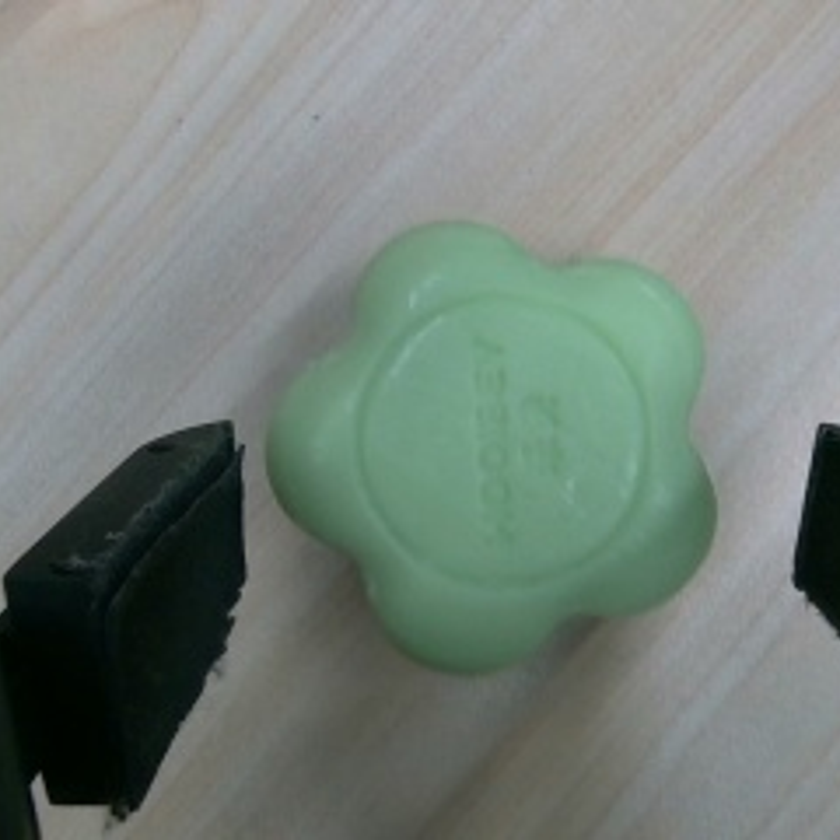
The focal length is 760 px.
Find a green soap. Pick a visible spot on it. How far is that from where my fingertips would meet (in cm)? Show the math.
Where the fingertips would meet: pixel (520, 470), depth ≈ 11.4 cm
Green soap: pixel (484, 456), depth ≈ 10.0 cm
Forward = object depth − fingertip depth = 10.0 − 11.4 = -1.4 cm
Right of the fingertips ≈ -0.6 cm
Down from the fingertips ≈ -0.3 cm
Distance = √(forward² + right² + down²) = √((-1.4)² + (-0.6)² + (-0.3)²) = 1.6 cm
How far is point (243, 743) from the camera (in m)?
0.133
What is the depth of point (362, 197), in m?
0.139
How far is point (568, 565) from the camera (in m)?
0.100
